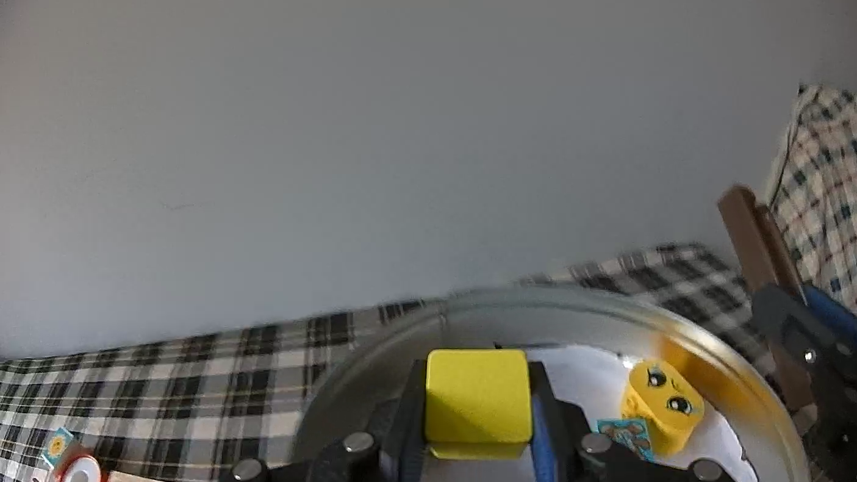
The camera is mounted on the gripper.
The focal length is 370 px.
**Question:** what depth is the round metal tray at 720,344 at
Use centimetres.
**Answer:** approx. 20.1 cm

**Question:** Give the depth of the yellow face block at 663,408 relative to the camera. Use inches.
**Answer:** approx. 7.8 in

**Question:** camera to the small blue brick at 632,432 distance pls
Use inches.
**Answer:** approx. 7.3 in

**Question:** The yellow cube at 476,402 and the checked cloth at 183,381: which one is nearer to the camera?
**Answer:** the yellow cube

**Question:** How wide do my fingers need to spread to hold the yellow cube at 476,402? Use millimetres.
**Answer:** approx. 29 mm

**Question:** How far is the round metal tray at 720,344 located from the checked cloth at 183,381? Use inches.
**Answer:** approx. 16.5 in

